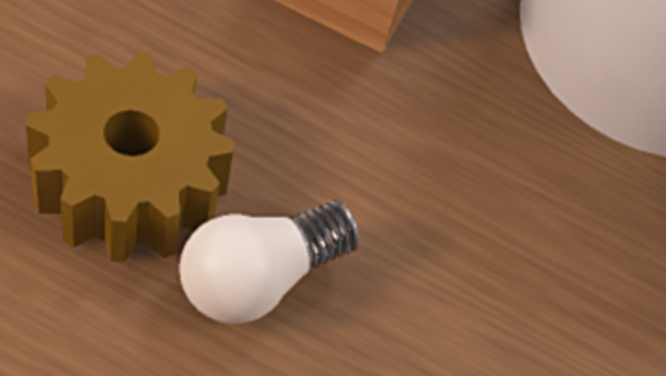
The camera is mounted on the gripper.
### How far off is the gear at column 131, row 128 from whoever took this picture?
The gear at column 131, row 128 sits about 321 millimeters away.

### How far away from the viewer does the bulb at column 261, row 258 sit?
I'd say 295 millimeters.

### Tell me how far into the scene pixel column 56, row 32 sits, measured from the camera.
Its depth is about 347 millimeters.

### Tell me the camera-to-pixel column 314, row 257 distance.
I'd say 308 millimeters.

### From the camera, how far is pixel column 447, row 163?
I'd say 345 millimeters.

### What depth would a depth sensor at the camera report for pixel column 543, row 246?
I'd say 336 millimeters.

